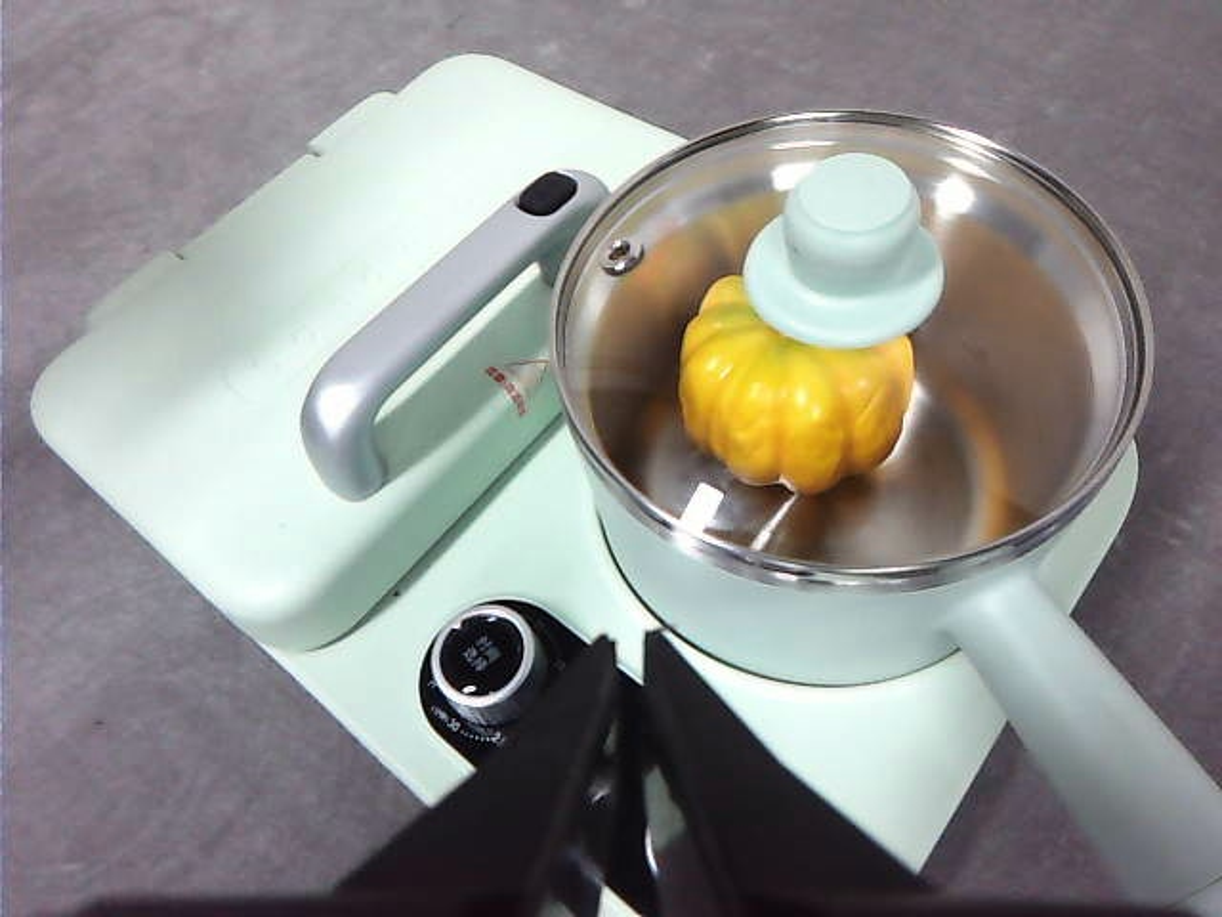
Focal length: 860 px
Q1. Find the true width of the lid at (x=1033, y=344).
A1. 15.4 cm.

